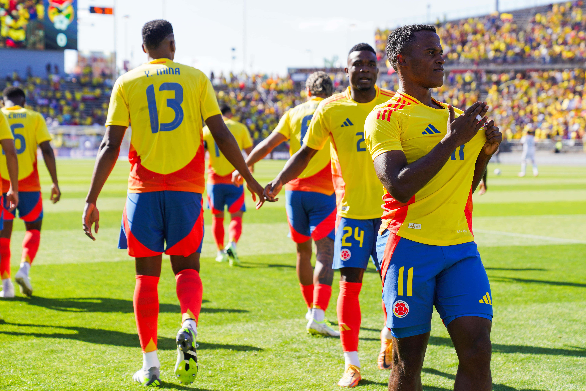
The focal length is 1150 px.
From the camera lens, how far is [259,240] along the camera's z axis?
65.0ft

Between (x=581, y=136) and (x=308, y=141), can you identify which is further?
(x=581, y=136)

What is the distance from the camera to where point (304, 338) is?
369 inches

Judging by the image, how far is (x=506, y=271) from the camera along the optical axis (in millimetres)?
14703

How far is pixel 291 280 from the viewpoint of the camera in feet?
45.1

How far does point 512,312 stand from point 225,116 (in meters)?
8.53

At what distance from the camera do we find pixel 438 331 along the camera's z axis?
9.86m

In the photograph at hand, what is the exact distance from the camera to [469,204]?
5.43 metres

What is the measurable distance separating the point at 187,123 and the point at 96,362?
1.89 metres

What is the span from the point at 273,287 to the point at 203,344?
4.04 meters

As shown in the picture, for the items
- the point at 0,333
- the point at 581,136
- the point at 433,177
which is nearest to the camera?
the point at 433,177

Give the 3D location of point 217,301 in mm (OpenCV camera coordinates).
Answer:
(-768, 1078, 11766)

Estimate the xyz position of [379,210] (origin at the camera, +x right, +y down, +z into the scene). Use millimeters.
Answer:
(581, 103, 7703)

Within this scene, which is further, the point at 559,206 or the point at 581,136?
the point at 581,136

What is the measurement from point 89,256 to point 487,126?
39.3 ft

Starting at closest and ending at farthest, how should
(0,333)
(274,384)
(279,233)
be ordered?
(274,384), (0,333), (279,233)

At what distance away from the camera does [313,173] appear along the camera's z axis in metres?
10.3

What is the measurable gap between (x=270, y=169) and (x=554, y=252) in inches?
1574

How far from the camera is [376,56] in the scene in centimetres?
855

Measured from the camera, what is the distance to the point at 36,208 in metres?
12.5

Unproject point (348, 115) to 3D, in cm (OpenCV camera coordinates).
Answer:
(39, -55, 800)

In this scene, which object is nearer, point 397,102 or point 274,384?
point 397,102

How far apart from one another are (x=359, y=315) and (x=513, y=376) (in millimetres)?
1095
